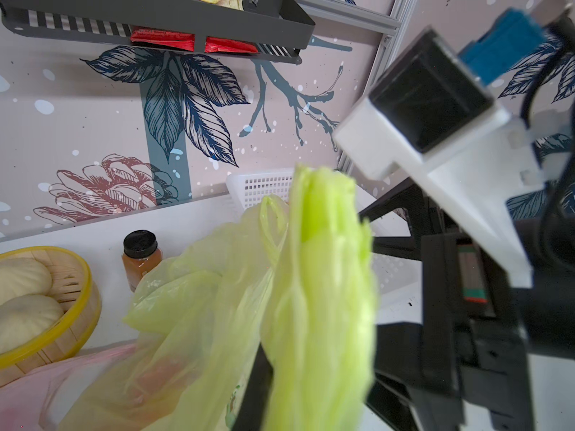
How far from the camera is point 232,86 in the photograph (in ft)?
1.827

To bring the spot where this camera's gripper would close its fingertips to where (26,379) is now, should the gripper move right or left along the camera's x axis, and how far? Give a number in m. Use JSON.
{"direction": "left", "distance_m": 0.285}

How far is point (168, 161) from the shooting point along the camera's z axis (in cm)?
55.2

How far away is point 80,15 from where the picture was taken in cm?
23.6

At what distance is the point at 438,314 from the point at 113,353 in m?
0.376

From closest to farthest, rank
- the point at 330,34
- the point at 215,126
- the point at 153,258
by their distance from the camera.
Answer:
the point at 153,258, the point at 215,126, the point at 330,34

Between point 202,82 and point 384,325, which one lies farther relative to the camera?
point 202,82

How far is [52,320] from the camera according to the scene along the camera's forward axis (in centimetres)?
27.2

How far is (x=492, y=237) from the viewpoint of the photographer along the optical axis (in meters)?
0.099

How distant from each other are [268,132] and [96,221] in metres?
0.475

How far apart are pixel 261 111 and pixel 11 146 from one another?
19.80 inches

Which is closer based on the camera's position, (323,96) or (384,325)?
(384,325)

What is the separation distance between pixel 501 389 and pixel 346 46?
787mm

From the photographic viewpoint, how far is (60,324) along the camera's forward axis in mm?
270

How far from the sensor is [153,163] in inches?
21.00

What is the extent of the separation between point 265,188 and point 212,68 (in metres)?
0.271

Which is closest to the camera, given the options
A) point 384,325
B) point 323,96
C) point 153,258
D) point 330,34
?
point 384,325

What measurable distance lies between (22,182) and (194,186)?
12.75 inches

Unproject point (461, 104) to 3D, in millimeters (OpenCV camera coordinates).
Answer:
(55, -33, 81)

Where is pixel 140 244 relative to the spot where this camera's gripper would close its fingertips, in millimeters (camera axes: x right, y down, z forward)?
(-202, -10, 233)

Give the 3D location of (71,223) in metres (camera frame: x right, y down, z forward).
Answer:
(-0.461, 0.015, 0.482)

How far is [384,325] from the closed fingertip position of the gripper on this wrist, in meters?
0.047

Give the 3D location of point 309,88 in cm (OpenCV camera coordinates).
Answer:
(6.1, -34.4, 69.9)

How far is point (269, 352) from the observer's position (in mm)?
77

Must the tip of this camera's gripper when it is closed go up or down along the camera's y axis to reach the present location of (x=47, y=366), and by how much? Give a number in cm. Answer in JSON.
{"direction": "down", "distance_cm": 11.6}

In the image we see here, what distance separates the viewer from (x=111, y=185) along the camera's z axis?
499 mm

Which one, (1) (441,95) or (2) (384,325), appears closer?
(1) (441,95)
